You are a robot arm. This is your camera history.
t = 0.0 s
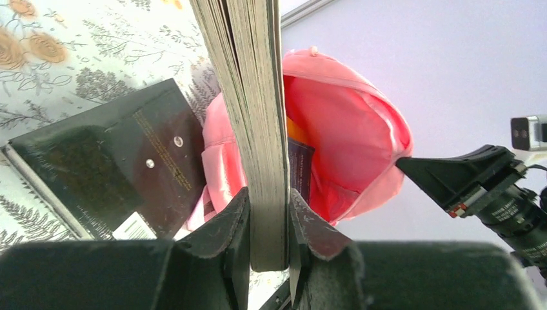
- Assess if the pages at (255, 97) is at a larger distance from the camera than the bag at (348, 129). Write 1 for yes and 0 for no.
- 0
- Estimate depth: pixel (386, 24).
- Pixel (386, 24) has a depth from the camera of 80.1 centimetres.
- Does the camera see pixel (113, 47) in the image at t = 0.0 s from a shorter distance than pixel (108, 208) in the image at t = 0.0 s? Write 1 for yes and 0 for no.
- 0
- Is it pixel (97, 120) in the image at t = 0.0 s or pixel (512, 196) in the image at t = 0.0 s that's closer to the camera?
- Of pixel (97, 120) in the image at t = 0.0 s and pixel (512, 196) in the image at t = 0.0 s, the shallower in depth is pixel (97, 120) in the image at t = 0.0 s.
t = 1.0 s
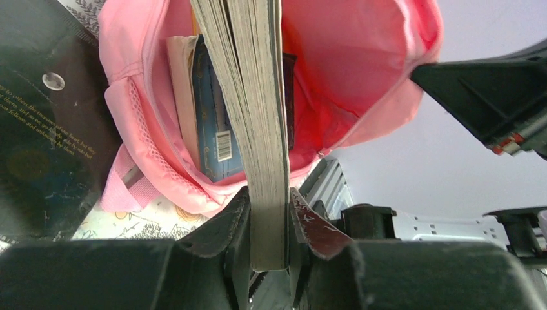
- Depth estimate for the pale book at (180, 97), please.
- From the look of it, the pale book at (180, 97) is 26.1 centimetres from the camera.
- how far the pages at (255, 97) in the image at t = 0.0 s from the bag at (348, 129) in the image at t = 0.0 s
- The 3D distance between the pages at (255, 97) in the image at t = 0.0 s and the bag at (348, 129) in the image at t = 0.0 s comes to 35.1 centimetres.
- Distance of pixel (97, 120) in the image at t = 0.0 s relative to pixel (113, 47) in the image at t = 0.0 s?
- The distance separating pixel (113, 47) in the image at t = 0.0 s and pixel (97, 120) in the image at t = 0.0 s is roughly 12.0 centimetres.
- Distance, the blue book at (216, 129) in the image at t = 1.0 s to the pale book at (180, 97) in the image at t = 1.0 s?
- The real-world distance between the blue book at (216, 129) in the image at t = 1.0 s and the pale book at (180, 97) in the image at t = 1.0 s is approximately 4.7 centimetres.
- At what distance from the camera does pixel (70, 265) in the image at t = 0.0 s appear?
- The camera sees pixel (70, 265) in the image at t = 0.0 s at a depth of 3.3 centimetres.
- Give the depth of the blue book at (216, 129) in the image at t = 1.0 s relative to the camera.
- The camera depth at the blue book at (216, 129) in the image at t = 1.0 s is 28.5 centimetres.
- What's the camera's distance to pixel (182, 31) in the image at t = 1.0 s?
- The distance between the lens and pixel (182, 31) in the image at t = 1.0 s is 28.6 centimetres.
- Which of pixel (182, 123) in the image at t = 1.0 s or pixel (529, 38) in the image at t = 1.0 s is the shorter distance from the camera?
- Weighing pixel (182, 123) in the image at t = 1.0 s against pixel (529, 38) in the image at t = 1.0 s for camera distance, the nearer is pixel (182, 123) in the image at t = 1.0 s.
